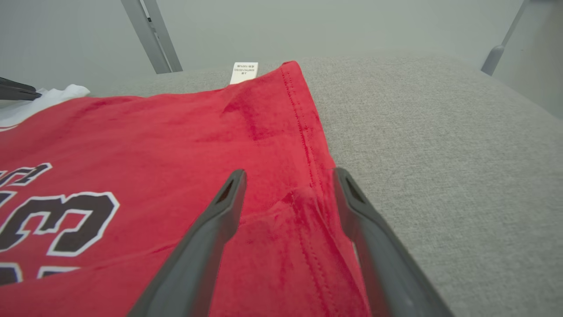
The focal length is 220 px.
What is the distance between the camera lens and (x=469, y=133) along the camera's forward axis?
0.570ft

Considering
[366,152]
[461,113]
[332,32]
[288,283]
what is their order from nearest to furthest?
1. [288,283]
2. [366,152]
3. [461,113]
4. [332,32]

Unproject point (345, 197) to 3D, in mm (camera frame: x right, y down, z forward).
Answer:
(25, 15, 86)

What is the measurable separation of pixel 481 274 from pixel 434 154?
84mm

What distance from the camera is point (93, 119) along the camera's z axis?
0.199 metres

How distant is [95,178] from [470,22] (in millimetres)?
863

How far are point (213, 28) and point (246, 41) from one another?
0.086 metres

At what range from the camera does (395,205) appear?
0.132 metres

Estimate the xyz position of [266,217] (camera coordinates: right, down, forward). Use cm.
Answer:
(-0.9, 3.4, 12.5)

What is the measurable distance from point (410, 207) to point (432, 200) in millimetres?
16

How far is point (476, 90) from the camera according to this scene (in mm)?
224

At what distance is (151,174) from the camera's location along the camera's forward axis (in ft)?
0.507

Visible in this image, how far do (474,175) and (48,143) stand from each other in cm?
34.5

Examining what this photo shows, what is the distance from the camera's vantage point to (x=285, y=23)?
55.0 centimetres

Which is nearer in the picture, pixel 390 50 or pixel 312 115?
pixel 312 115

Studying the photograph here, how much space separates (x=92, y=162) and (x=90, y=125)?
5.4 centimetres

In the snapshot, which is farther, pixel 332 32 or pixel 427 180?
pixel 332 32

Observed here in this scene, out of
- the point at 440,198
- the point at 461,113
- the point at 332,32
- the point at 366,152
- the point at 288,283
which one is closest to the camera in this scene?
the point at 288,283

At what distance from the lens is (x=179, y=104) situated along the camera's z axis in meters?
0.213

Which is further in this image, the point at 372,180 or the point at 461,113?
the point at 461,113

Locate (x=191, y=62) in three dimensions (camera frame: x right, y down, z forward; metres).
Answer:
(-0.254, -0.269, 0.605)

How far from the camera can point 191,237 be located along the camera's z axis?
7.0 cm

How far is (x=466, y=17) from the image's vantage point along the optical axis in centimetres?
55.7
